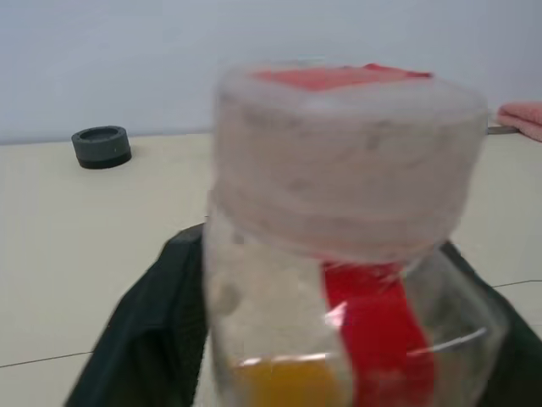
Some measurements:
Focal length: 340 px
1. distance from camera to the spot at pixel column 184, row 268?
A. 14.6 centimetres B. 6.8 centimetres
B.
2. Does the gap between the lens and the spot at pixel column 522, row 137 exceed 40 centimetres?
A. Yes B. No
A.
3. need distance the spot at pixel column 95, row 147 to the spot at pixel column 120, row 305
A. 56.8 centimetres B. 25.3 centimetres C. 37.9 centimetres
C.
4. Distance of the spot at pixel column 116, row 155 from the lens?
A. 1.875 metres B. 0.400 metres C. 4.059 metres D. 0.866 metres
B.
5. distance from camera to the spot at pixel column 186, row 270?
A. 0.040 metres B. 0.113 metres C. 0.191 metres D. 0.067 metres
D.
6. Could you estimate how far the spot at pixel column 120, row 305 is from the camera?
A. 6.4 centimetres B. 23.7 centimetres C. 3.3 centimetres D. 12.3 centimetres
A.
